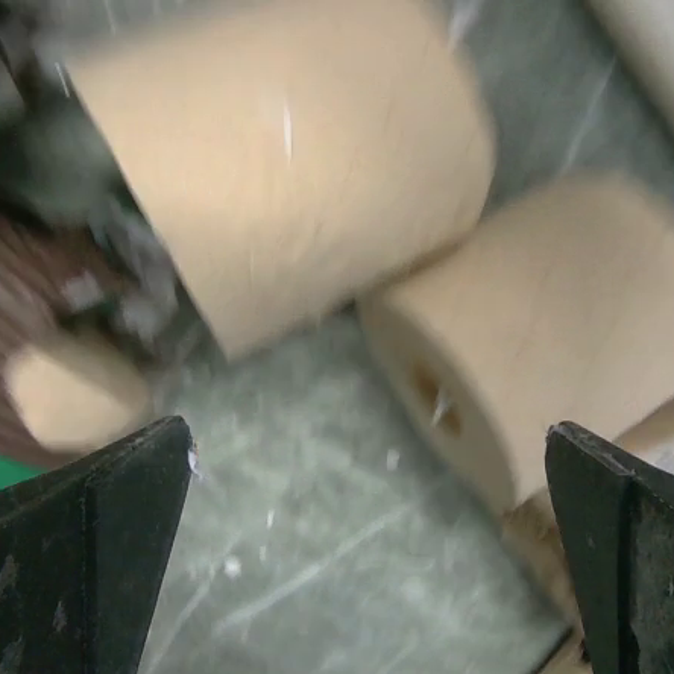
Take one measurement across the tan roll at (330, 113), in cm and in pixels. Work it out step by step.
True size: about 10.7 cm
Edge pixels: (147, 215), (450, 47)
Size in pixels = sqrt((450 - 147)^2 + (215 - 47)^2) = 346 px
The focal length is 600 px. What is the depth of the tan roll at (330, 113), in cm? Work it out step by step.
Distance from the camera = focal length * true size / size in pixels = 600 * 10.7 / 346 = 18.6 cm
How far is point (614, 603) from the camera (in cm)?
10.9
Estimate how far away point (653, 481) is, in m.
0.102
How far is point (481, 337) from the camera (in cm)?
21.5
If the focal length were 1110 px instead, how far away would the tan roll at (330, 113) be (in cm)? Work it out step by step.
Distance from the camera = focal length * true size / size in pixels = 1110 * 10.7 / 346 = 34.3 cm
